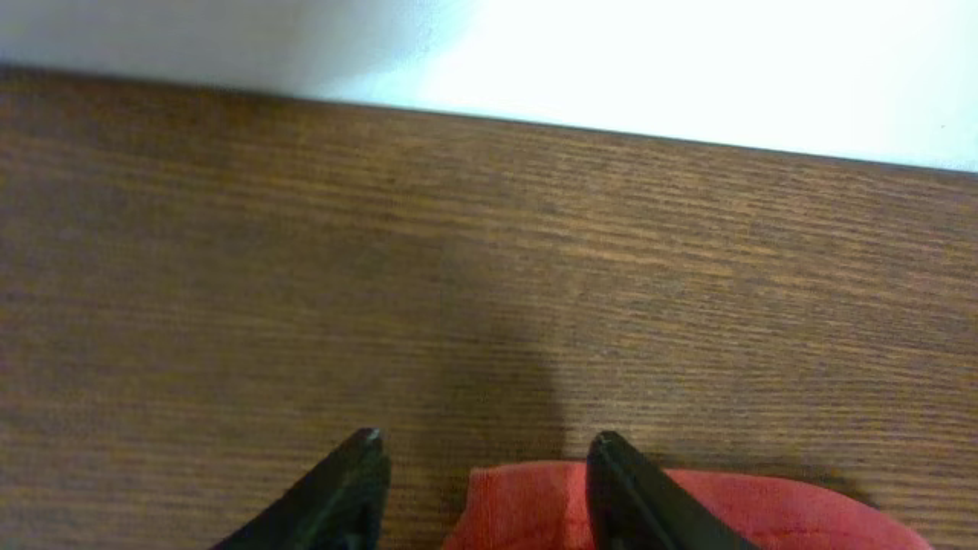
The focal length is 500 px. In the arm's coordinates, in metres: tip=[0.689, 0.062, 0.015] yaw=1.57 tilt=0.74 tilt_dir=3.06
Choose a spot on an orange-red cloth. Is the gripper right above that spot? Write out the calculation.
Orange-red cloth: at (524, 514)
Going straight down, the gripper lands at: (478, 452)
Gap right in the picture ≈ 0.009 m
Gap up in the picture ≈ -0.011 m
Picture right, in the arm's axes = (cos(yaw), sin(yaw)) = (cos(1.57), sin(1.57)) = (0.001, 1.000)
Picture up, in the arm's axes = (-sin(yaw), cos(yaw)) = (-1.000, 0.001)
Move = gap right · picture right + gap up · picture up = 0.009 · (0.001, 1.000) + (-0.011) · (-1.000, 0.001) = (0.011, 0.009) m
New position = tip + move = (0.689, 0.062) + (0.011, 0.009) = (0.700, 0.071) m
Length of the move = √(0.011² + 0.009²) = 0.014 m
Lined up (within 0.02 m)? 0.014 < 0.02, so yes
